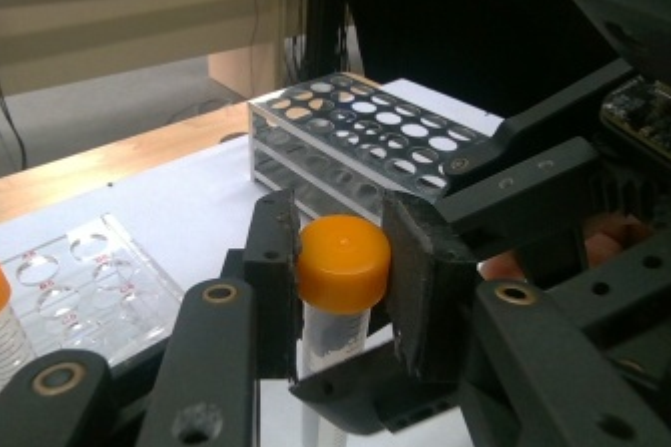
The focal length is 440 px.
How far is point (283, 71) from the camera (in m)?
1.806
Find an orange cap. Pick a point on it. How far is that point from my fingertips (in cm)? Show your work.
Where the fingertips would meet: pixel (332, 228), depth ~ 11.2 cm
Orange cap: pixel (345, 255), depth ~ 9.5 cm
Ahead = object depth - fingertip depth = 9.5 - 11.2 = -1.7 cm
Right of the fingertips ~ 0.1 cm
Down from the fingertips ~ 0.6 cm
Distance = sqrt(ahead**2 + right**2 + down**2) = sqrt((-1.7)**2 + 0.1**2 + 0.6**2) = 1.8 cm
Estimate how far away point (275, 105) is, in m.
0.327
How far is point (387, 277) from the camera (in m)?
0.099
